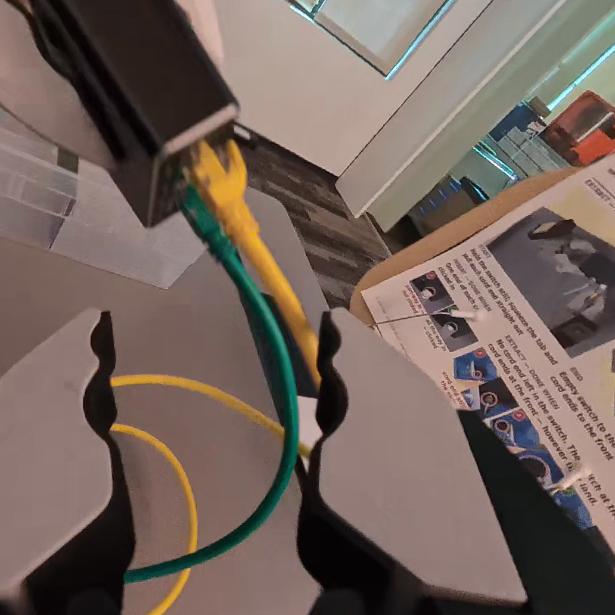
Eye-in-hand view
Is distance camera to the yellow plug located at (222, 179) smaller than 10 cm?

no

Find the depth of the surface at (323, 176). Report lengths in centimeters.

379.8 cm

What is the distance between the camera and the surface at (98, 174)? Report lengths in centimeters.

50.9 cm

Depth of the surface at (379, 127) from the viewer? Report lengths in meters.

3.667 m

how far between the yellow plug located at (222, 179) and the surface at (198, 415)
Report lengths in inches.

13.4 in

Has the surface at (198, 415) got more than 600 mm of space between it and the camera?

no

